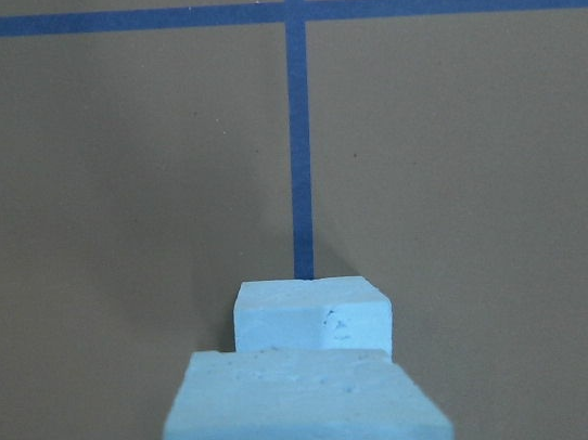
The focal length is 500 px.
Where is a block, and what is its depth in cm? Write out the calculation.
Location: (266, 412)
Edges: (170, 411), (441, 411)
Span in the image = 441 - 170 = 271 px
Actual span ≈ 6.5 cm
Distance from the camera = focal length * actual span / span in the image = 500 * 6.5 / 271 = 12.0 cm
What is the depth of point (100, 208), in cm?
25.6
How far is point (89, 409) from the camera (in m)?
0.261
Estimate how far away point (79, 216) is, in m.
0.256
